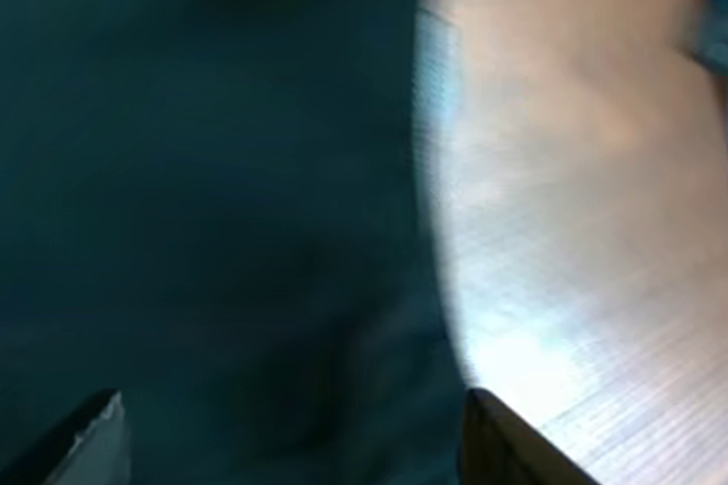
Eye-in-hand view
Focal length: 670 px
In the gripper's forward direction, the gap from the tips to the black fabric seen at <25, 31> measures 0.15 m.
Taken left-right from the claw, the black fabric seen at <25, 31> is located 0.09 m left.
